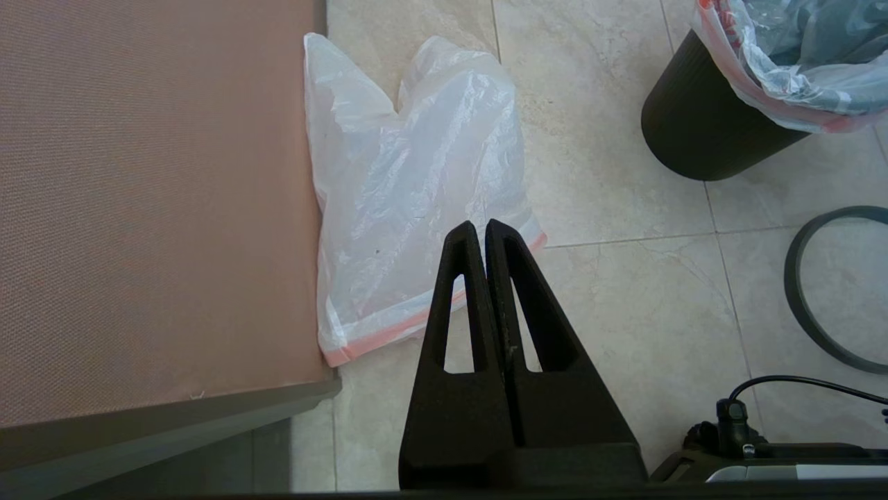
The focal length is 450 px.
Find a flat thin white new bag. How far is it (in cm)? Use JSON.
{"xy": [409, 229], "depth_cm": 58.2}
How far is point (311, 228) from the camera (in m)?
0.581
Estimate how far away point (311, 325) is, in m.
0.548
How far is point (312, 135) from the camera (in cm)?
60.0
